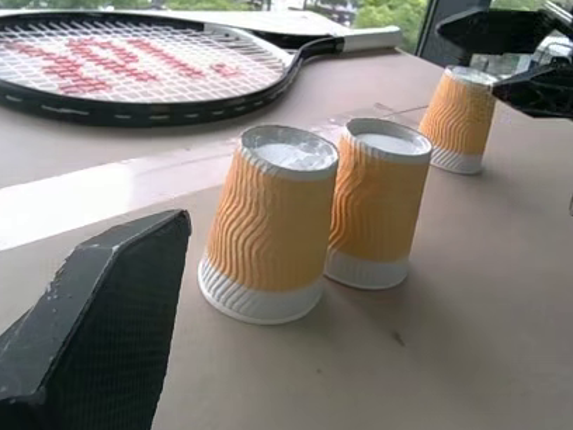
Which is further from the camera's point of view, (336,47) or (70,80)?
(336,47)

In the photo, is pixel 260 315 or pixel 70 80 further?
pixel 70 80

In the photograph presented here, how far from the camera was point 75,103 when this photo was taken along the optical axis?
0.416 m

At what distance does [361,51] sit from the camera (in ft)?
2.595

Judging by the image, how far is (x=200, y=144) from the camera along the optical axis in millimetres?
432

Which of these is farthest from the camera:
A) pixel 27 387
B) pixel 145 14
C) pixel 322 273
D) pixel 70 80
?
pixel 145 14

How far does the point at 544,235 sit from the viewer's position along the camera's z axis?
0.411 metres

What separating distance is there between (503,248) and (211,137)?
0.783 feet

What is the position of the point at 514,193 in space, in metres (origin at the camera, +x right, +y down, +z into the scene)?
(0.200, -0.019, 0.473)

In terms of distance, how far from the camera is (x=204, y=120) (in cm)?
46.1

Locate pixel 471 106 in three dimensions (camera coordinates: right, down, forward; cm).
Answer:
(15.6, -9.2, 45.7)

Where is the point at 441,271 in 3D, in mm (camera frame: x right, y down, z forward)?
(98, 36, 348)

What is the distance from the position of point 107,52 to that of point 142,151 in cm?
18.9

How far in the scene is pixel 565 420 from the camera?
256 millimetres

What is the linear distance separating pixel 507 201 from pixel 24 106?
1.265ft

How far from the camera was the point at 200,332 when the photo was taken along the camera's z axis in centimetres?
26.2

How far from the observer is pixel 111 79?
491 mm

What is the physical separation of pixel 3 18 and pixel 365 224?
435 mm

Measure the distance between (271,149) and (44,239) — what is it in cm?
12.9

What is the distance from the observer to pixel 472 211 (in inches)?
16.82

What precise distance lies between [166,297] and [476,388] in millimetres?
218

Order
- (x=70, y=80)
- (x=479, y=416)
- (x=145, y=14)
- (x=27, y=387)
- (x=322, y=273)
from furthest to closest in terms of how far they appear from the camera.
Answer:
(x=145, y=14)
(x=70, y=80)
(x=322, y=273)
(x=479, y=416)
(x=27, y=387)

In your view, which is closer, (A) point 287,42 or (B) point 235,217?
(B) point 235,217
